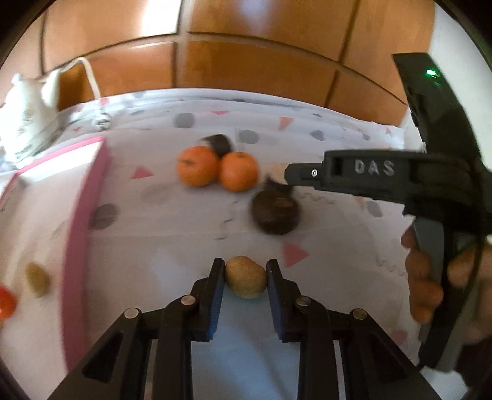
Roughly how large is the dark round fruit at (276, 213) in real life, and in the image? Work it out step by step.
Real size ≈ 4.1 cm
Endpoints: (251, 201), (297, 224)
Size in the image = sqrt((297 - 251)^2 + (224 - 201)^2) = 51 px
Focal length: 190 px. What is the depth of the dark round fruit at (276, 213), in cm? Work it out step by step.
Distance from the camera = focal length * real size / size in the image = 190 * 4.1 / 51 = 15.3 cm
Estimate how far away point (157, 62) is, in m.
0.27
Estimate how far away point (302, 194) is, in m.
0.20
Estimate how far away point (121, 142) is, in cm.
20.0
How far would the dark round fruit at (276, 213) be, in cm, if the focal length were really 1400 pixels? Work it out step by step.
Distance from the camera = focal length * real size / size in the image = 1400 * 4.1 / 51 = 112.5 cm
